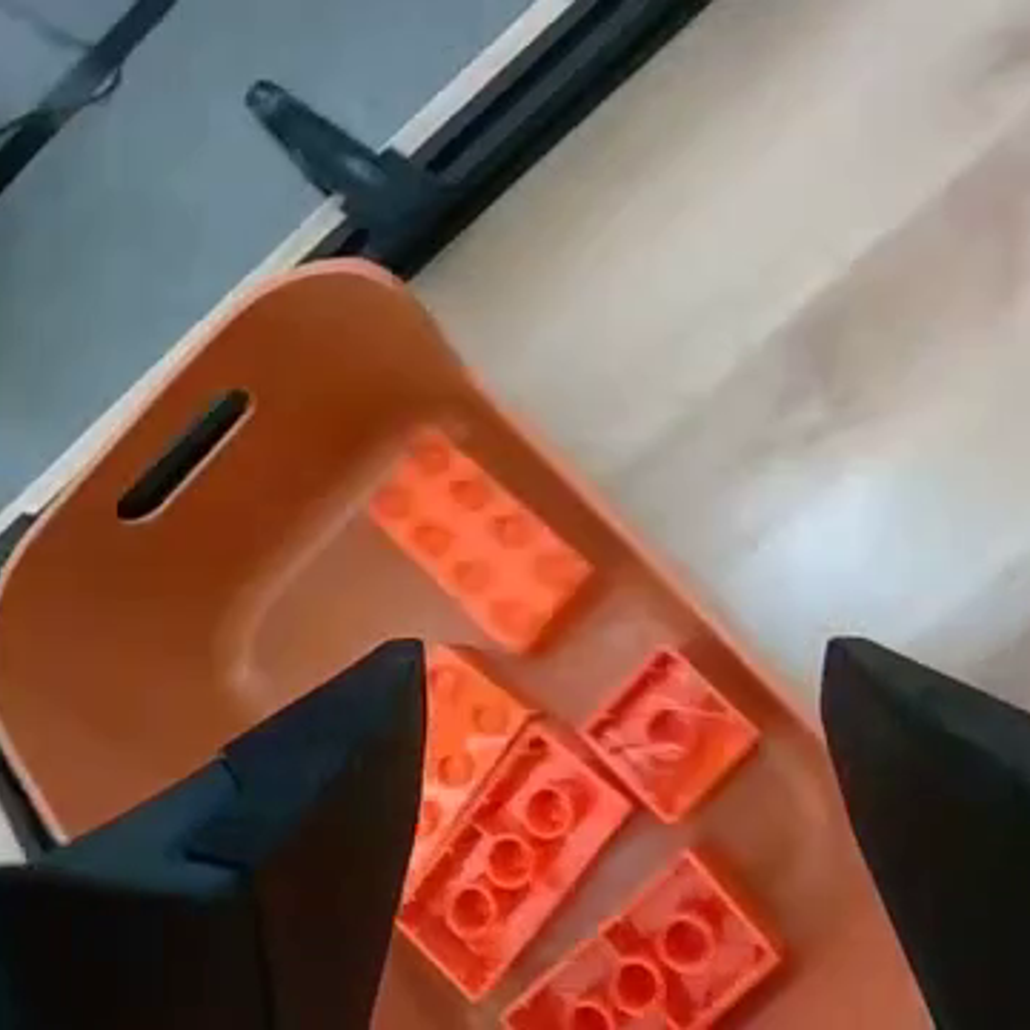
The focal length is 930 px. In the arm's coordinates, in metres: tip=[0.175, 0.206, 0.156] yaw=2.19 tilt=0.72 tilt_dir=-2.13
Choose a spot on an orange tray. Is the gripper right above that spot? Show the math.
Orange tray: pixel (158, 619)
Spot straight below the gripper: (751, 748)
Error right in the picture ≈ -0.162 m
Error up in the picture ≈ 0.039 m
Picture right, in the arm's axes = (cos(yaw), sin(yaw)) = (cos(2.19), sin(2.19)) = (-0.580, 0.814)
Picture up, in the arm's axes = (-sin(yaw), cos(yaw)) = (-0.814, -0.580)
Move = error right · picture right + error up · picture up = -0.162 · (-0.580, 0.814) + 0.039 · (-0.814, -0.580) = (0.062, -0.154) m
New position = tip + move = (0.175, 0.206) + (0.062, -0.154) = (0.237, 0.052) m
Length of the move = √(0.062² + (-0.154)²) = 0.166 m
Lined up (within 0.02 m)? 0.166 ≥ 0.02, so no
